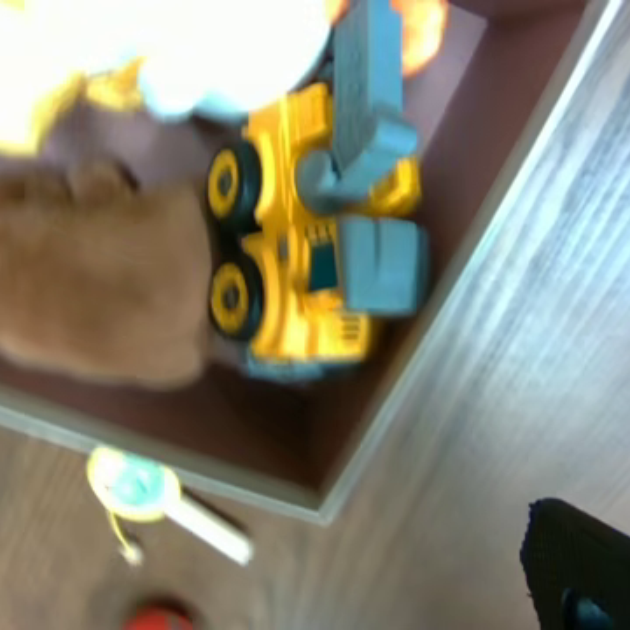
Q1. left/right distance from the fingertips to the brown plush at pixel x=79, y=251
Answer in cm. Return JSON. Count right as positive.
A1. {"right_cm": -5.7}

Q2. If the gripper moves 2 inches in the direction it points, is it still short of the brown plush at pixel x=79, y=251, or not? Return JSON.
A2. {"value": true}

